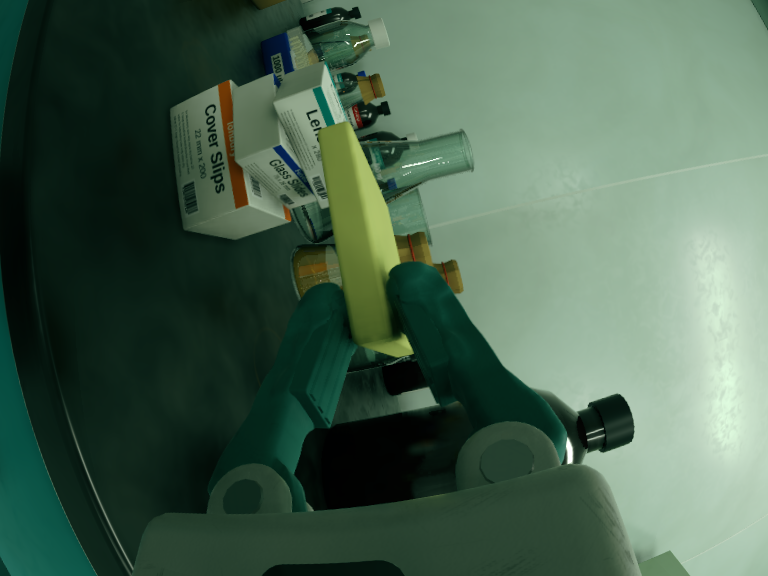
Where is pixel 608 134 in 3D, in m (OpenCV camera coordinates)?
(0.531, -0.363, 0.779)

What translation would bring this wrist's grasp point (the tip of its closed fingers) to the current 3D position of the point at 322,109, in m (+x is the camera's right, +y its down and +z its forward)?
(-0.031, -0.104, 0.079)

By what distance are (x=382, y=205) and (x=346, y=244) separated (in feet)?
0.195

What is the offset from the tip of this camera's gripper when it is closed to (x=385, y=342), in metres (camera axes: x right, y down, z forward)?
(0.004, 0.012, -0.009)

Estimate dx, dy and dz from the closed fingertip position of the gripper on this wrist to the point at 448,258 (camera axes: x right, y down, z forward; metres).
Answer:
(0.142, -0.068, 0.714)

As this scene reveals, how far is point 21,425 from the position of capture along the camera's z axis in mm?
120

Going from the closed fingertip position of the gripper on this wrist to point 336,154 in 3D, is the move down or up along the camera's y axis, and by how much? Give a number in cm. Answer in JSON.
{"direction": "up", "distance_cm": 4.8}

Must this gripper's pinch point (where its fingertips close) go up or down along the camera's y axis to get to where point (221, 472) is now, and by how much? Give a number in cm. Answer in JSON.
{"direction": "down", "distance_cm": 3.6}

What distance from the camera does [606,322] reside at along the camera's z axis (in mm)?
792

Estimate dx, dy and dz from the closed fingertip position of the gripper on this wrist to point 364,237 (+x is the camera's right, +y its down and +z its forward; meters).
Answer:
(-0.002, -0.019, -0.009)

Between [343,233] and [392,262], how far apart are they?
0.127 feet

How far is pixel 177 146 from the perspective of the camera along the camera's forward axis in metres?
0.221

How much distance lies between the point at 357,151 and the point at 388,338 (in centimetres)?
6.3

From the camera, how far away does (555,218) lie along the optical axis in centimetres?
80.4

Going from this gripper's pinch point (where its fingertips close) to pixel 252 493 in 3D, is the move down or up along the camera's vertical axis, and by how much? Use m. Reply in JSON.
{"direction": "down", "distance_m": 0.035}

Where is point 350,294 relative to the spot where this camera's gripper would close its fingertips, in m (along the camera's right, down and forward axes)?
(-0.006, -0.003, -0.012)

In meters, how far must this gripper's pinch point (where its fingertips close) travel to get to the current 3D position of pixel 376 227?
0.024

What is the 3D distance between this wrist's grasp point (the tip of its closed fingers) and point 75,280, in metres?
0.126

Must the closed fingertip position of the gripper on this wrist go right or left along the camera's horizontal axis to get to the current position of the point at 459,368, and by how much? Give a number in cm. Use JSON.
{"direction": "right", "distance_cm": 2.0}

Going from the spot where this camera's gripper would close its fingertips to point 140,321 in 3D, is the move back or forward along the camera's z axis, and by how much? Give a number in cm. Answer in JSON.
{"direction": "forward", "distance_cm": 4.5}
